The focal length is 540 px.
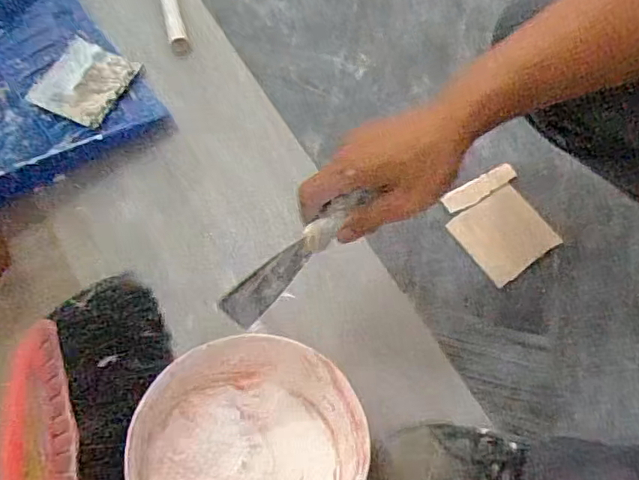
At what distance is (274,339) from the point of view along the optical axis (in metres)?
0.554

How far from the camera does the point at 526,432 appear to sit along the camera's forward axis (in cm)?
58.5

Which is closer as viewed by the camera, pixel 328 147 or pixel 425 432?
pixel 425 432

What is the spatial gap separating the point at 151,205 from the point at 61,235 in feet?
0.351

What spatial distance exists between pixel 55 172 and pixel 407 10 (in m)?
0.509

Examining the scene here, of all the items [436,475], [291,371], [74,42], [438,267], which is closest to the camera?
[436,475]

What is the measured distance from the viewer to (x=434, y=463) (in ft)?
1.721

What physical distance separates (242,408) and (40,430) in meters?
0.188

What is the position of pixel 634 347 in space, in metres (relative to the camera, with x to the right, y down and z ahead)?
(0.349, 0.119, 0.602)

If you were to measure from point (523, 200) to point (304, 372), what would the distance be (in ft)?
1.121

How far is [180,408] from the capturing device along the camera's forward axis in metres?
0.546

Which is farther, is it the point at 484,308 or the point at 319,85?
the point at 319,85

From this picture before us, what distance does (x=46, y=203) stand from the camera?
24.58 inches

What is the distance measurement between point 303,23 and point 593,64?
1.530 ft

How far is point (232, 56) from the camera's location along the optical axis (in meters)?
0.721

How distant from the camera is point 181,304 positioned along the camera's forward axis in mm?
616

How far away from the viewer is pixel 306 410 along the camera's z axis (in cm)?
57.3

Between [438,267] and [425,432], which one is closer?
[425,432]

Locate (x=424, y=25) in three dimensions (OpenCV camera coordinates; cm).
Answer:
(14.4, -29.5, 74.7)

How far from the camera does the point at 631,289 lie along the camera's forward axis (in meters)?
0.617

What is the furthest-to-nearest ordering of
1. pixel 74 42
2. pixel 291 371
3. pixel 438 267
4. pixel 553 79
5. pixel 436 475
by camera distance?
pixel 74 42 → pixel 438 267 → pixel 291 371 → pixel 436 475 → pixel 553 79

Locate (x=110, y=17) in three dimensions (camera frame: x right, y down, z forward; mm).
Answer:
(-285, -303, 741)

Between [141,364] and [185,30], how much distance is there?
1.438 ft
